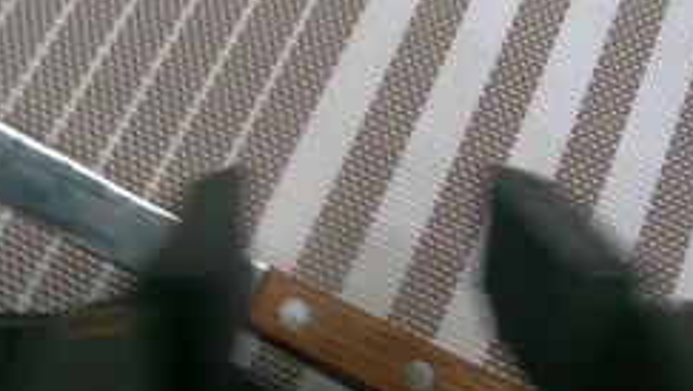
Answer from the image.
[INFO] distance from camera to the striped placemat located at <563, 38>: 154 mm
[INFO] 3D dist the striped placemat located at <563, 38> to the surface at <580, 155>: 30 mm
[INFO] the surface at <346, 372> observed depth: 122 mm
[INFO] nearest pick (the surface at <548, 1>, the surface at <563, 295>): the surface at <563, 295>
